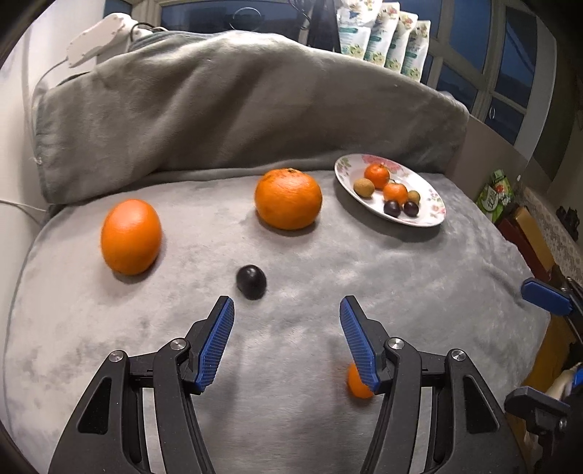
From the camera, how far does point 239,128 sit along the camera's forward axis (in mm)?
273

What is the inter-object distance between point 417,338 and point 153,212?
10.56 inches

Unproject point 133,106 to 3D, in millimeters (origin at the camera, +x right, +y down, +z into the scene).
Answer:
(-190, -167, 190)

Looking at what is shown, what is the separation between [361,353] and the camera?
0.257ft

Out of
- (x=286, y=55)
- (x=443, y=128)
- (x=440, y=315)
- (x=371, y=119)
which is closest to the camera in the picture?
(x=440, y=315)

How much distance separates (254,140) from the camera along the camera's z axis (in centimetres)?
28.9

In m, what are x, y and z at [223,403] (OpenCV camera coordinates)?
(-0.042, 0.106, 0.116)

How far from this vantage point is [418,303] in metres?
0.186

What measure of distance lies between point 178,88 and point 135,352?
10.85 inches

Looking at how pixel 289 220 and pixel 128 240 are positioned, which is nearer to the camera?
pixel 128 240

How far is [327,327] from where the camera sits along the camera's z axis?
0.549ft

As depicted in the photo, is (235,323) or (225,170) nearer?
(235,323)

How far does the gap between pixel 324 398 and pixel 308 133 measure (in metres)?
0.321

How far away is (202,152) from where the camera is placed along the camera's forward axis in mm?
283

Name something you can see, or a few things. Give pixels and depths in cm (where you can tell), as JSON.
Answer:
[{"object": "dark plum", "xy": [250, 282], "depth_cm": 17.2}, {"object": "floral plate", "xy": [434, 215], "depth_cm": 26.3}, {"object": "small tangerine", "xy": [356, 385]}, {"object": "green packet", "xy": [497, 195]}, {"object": "grey blanket", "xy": [219, 109], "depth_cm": 24.0}]

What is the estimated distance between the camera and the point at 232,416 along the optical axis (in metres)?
0.110

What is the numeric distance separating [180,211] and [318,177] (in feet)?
0.656

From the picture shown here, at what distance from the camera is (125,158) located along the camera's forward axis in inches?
8.84
